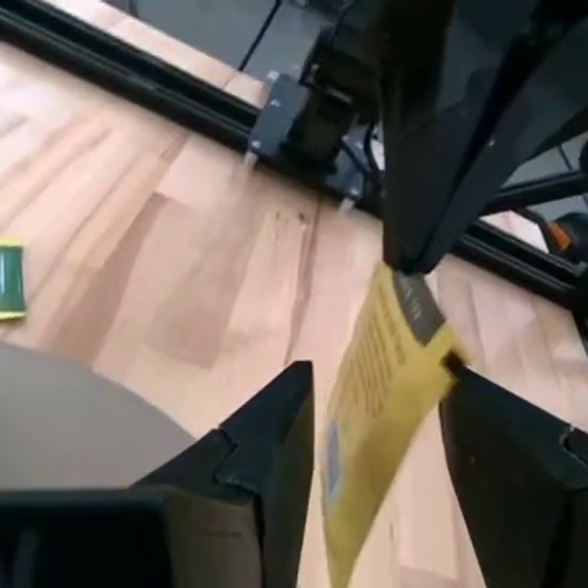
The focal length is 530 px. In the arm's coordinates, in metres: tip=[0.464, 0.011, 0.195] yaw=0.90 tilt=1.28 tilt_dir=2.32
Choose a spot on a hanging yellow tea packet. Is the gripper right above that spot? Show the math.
Hanging yellow tea packet: pixel (379, 392)
Spot straight below the gripper: (354, 423)
Offset right in the image ≈ 0.004 m
Offset up in the image ≈ 0.007 m
Image right, in the arm's axes = (cos(yaw), sin(yaw)) = (cos(0.90), sin(0.90)) = (0.622, 0.783)
Image up, in the arm's axes = (-sin(yaw), cos(yaw)) = (-0.783, 0.622)
Move = offset right × image right + offset up × image up = 0.004 × (0.622, 0.783) + 0.007 × (-0.783, 0.622) = (-0.003, 0.007) m
Target = tip + move = (0.464, 0.011) + (-0.003, 0.007) = (0.461, 0.018) m
Length of the move = √((-0.003)² + 0.007²) = 0.008 m
Lined up (within 0.02 m)? 0.008 < 0.02, so yes
